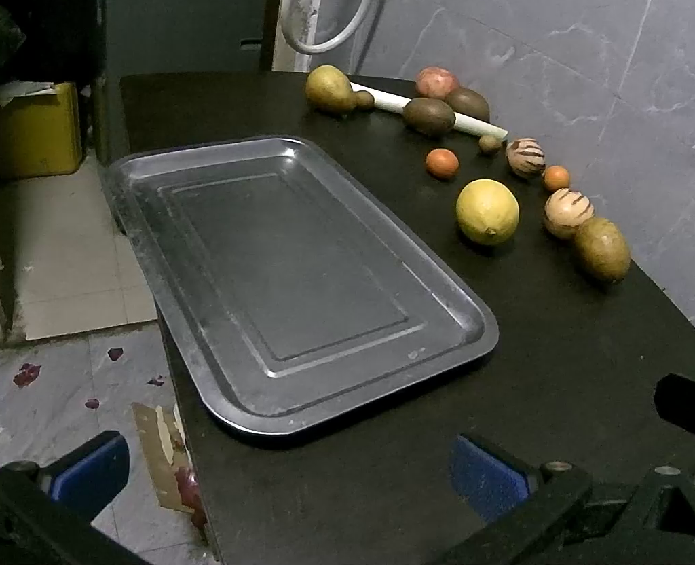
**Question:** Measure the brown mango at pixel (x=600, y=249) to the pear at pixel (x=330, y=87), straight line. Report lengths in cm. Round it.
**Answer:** 36

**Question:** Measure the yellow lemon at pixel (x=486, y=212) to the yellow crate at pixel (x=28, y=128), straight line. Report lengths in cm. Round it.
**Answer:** 173

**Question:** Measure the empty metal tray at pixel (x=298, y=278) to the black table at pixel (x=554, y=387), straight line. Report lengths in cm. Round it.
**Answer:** 20

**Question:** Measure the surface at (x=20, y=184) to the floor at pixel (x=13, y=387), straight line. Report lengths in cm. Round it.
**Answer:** 97

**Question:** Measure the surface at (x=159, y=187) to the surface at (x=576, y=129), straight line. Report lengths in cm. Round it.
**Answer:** 48

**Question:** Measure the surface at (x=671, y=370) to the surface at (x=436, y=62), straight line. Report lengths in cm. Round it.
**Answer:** 60

